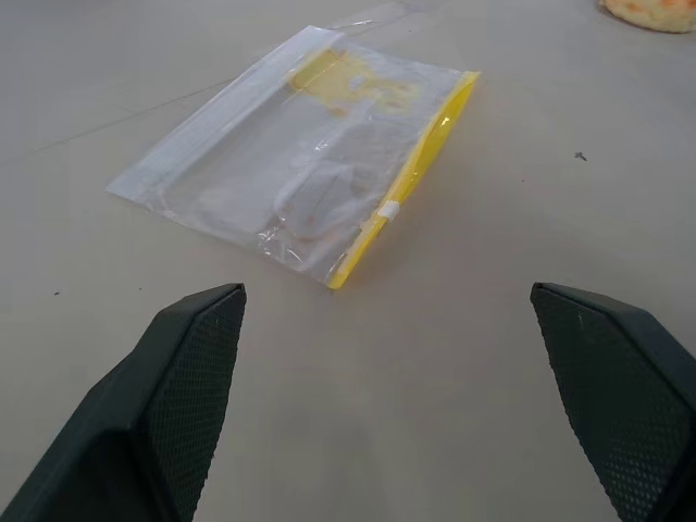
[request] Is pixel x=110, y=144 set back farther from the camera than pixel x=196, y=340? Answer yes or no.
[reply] yes
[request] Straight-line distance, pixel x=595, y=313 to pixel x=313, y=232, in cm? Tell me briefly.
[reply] 15.2 cm or so.
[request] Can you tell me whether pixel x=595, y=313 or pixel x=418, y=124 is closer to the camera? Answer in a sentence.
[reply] Pixel x=595, y=313 is closer to the camera.
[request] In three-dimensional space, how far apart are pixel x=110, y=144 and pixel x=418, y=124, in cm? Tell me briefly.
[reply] Approximately 18.4 cm.
